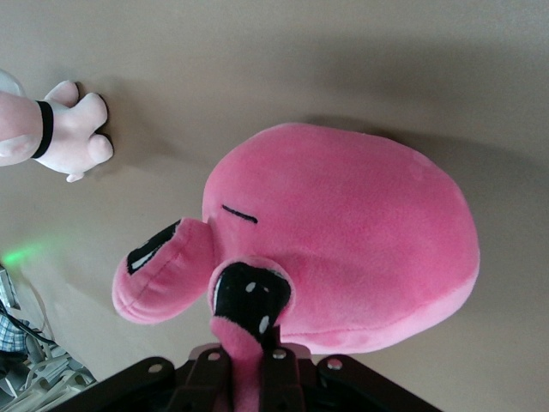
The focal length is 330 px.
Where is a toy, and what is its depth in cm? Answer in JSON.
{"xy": [52, 130], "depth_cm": 40.3}
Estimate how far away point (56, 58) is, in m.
0.460
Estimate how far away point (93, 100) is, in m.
0.428
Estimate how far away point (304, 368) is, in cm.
11.6
